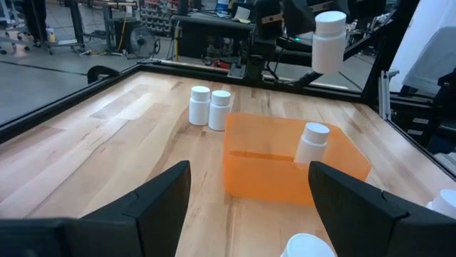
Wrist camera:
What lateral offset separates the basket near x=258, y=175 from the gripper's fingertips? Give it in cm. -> right 2.4 cm
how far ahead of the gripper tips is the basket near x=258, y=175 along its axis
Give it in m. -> 0.149 m
